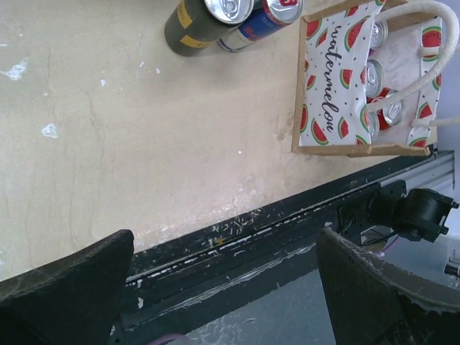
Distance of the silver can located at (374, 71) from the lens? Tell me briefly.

Depth: 43.4cm.

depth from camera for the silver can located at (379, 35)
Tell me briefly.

43.3cm.

